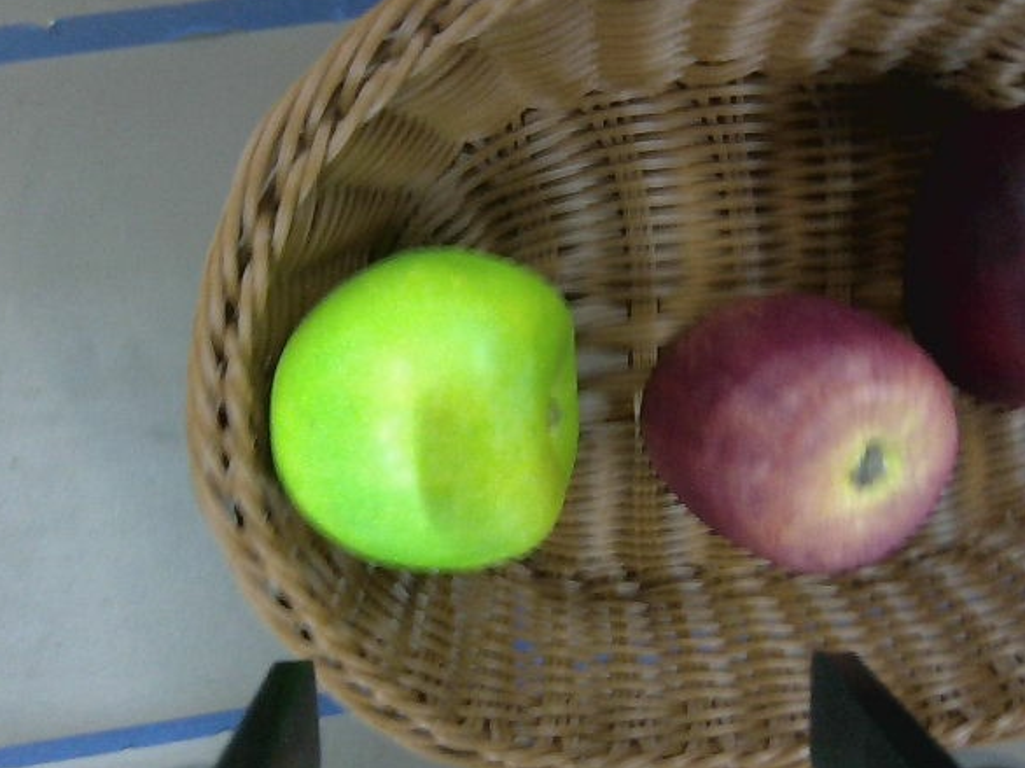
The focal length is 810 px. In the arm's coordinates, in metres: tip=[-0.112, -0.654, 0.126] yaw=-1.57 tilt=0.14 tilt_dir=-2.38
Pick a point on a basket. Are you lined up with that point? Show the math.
Basket: pixel (462, 67)
Where the gripper would land: (500, 481)
Error right in the picture: about -0.013 m
Error up in the picture: about 0.124 m
Picture right, in the arm's axes = (cos(yaw), sin(yaw)) = (cos(-1.57), sin(-1.57)) = (0.001, -1.000)
Picture up, in the arm's axes = (-sin(yaw), cos(yaw)) = (1.000, 0.001)
Move = error right * picture right + error up * picture up = -0.013 * (0.001, -1.000) + 0.124 * (1.000, 0.001) = (0.124, 0.013) m
Goal = tip + move = (-0.112, -0.654) + (0.124, 0.013) = (0.012, -0.641) m
Distance to move = sqrt(0.124^2 + 0.013^2) = 0.125 m
Lined up (within 0.02 m)? 0.125 >= 0.02, so no
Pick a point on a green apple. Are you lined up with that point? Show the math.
Green apple: pixel (425, 410)
Where the gripper would land: (500, 481)
Error right in the picture: about -0.025 m
Error up in the picture: about 0.045 m
Picture right, in the arm's axes = (cos(yaw), sin(yaw)) = (cos(-1.57), sin(-1.57)) = (0.001, -1.000)
Picture up, in the arm's axes = (-sin(yaw), cos(yaw)) = (1.000, 0.001)
Move = error right * picture right + error up * picture up = -0.025 * (0.001, -1.000) + 0.045 * (1.000, 0.001) = (0.045, 0.025) m
Goal = tip + move = (-0.112, -0.654) + (0.045, 0.025) = (-0.067, -0.629) m
Distance to move = sqrt(0.045^2 + 0.025^2) = 0.051 m
Lined up (within 0.02 m)? 0.051 >= 0.02, so no
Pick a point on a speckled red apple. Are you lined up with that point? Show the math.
Speckled red apple: pixel (801, 432)
Where the gripper would land: (500, 481)
Error right in the picture: about 0.070 m
Error up in the picture: about 0.034 m
Picture right, in the arm's axes = (cos(yaw), sin(yaw)) = (cos(-1.57), sin(-1.57)) = (0.001, -1.000)
Picture up, in the arm's axes = (-sin(yaw), cos(yaw)) = (1.000, 0.001)
Move = error right * picture right + error up * picture up = 0.070 * (0.001, -1.000) + 0.034 * (1.000, 0.001) = (0.034, -0.070) m
Goal = tip + move = (-0.112, -0.654) + (0.034, -0.070) = (-0.078, -0.724) m
Distance to move = sqrt(0.034^2 + (-0.070)^2) = 0.078 m
Lined up (within 0.02 m)? 0.078 >= 0.02, so no
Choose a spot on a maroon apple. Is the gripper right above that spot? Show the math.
Maroon apple: pixel (994, 261)
Where the gripper would land: (500, 481)
Error right in the picture: about 0.122 m
Error up in the picture: about 0.075 m
Picture right, in the arm's axes = (cos(yaw), sin(yaw)) = (cos(-1.57), sin(-1.57)) = (0.001, -1.000)
Picture up, in the arm's axes = (-sin(yaw), cos(yaw)) = (1.000, 0.001)
Move = error right * picture right + error up * picture up = 0.122 * (0.001, -1.000) + 0.075 * (1.000, 0.001) = (0.075, -0.122) m
Goal = tip + move = (-0.112, -0.654) + (0.075, -0.122) = (-0.037, -0.776) m
Distance to move = sqrt(0.075^2 + (-0.122)^2) = 0.143 m
Lined up (within 0.02 m)? 0.143 >= 0.02, so no
